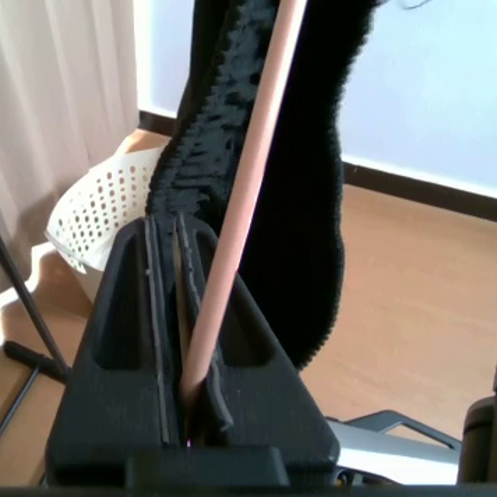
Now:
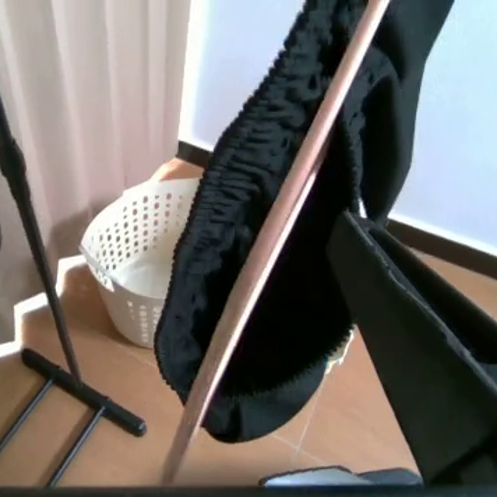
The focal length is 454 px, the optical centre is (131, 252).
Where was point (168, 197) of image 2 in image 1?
[132, 170]
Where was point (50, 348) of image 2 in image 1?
[31, 337]
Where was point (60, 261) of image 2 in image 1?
[33, 249]
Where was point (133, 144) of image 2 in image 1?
[91, 120]
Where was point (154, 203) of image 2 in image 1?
[118, 178]
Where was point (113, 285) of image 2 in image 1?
[85, 267]
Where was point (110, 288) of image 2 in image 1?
[83, 270]
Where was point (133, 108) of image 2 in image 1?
[85, 82]
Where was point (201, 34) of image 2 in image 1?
out of view
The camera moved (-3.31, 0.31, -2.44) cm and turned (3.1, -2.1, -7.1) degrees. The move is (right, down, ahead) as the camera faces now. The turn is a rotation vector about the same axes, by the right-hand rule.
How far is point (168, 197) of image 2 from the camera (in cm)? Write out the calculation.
Same point in image 1: (132, 170)
Lens distortion: small
Corrected for the turn = (132, 170) rotated by (-3.1, 2.1, 7.1) degrees = (157, 197)
Shift in x = 157 - 168 = -11 px
Pixels from centre = 157 - 131 = 26 px
Depth = (focal length * move right - pixels from centre * move ahead) / shift = (454 * (-3.31) - 26 * (-2.44)) / (-11) = (-1502.74 - (-63.44)) / (-11) = -1439.3 / (-11) = 130.8 cm
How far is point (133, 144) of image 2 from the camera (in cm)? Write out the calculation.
Same point in image 1: (91, 120)
Lens distortion: small
Corrected for the turn = (91, 120) rotated by (-3.1, 2.1, 7.1) degrees = (123, 144)
Shift in x = 123 - 133 = -10 px
Pixels from centre = 123 - 131 = -8 px
Depth = (focal length * move right - pixels from centre * move ahead) / shift = (454 * (-3.31) - (-8) * (-2.44)) / (-10) = (-1502.74 - 19.52) / (-10) = -1522.26 / (-10) = 152.2 cm
